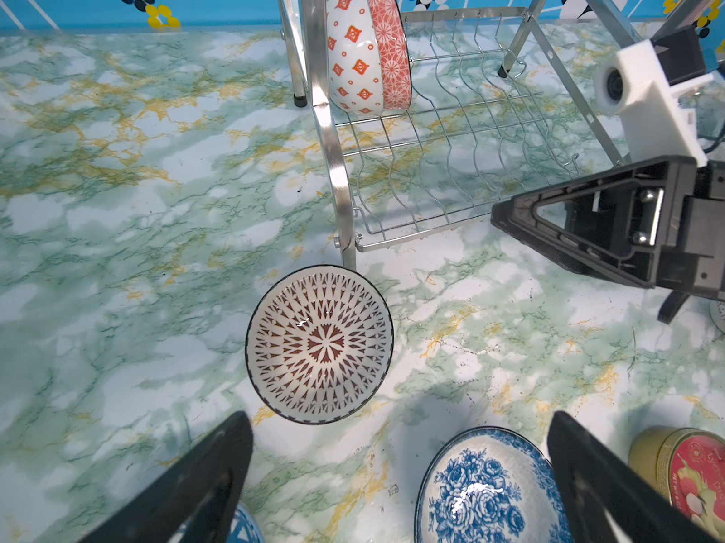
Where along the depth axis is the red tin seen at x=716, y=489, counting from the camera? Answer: 24.3 cm
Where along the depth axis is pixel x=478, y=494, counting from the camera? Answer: 26.4 cm
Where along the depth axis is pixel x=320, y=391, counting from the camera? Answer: 27.1 cm
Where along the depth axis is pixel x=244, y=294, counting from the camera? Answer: 31.8 cm
